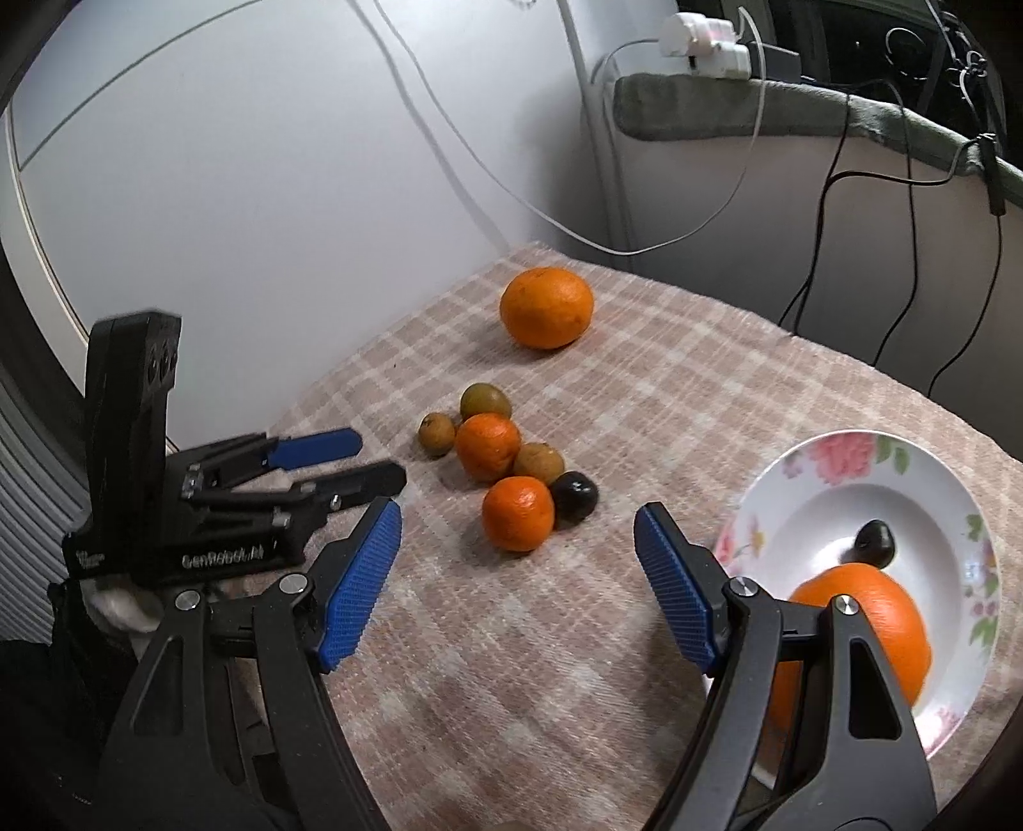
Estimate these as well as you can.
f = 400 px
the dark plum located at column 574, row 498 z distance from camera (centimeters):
19.0
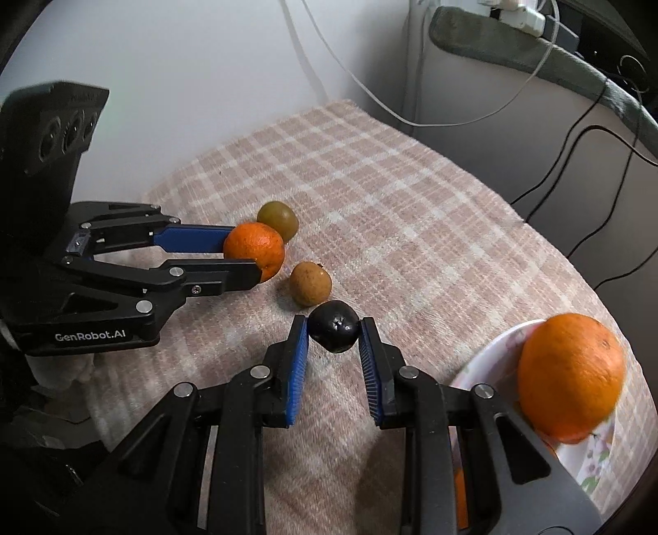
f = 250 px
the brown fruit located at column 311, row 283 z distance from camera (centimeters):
15.5
